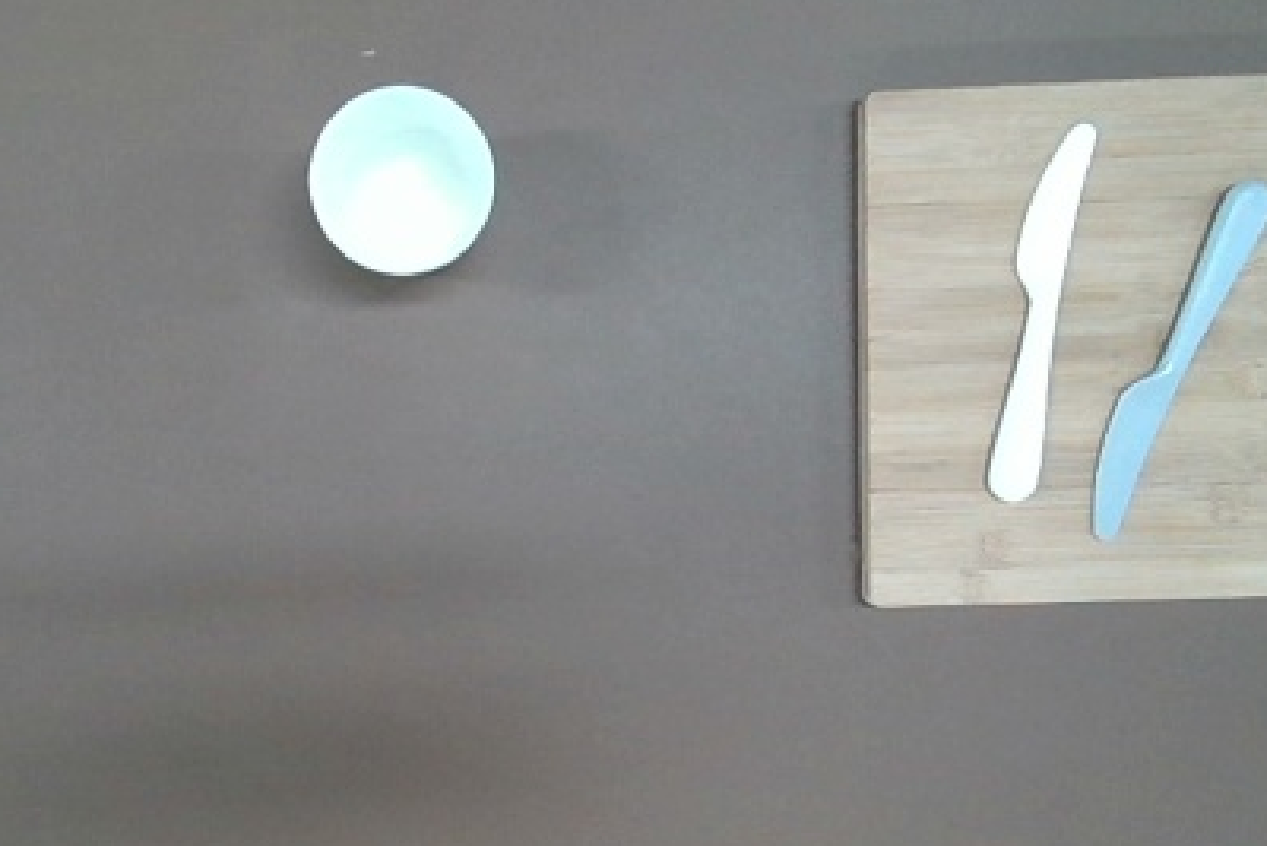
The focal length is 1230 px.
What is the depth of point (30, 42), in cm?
58.0
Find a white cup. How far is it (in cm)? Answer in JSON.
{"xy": [403, 172], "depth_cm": 57.4}
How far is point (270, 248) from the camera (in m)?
0.586
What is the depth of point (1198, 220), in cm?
55.5
